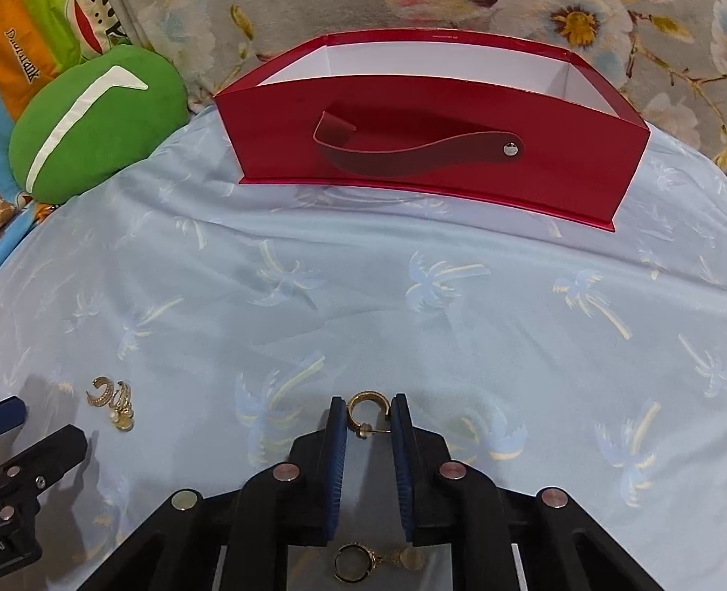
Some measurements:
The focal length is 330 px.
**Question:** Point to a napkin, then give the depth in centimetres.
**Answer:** Not in view.

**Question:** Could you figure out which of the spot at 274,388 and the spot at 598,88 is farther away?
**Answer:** The spot at 598,88.

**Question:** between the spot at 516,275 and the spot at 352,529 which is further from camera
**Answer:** The spot at 516,275.

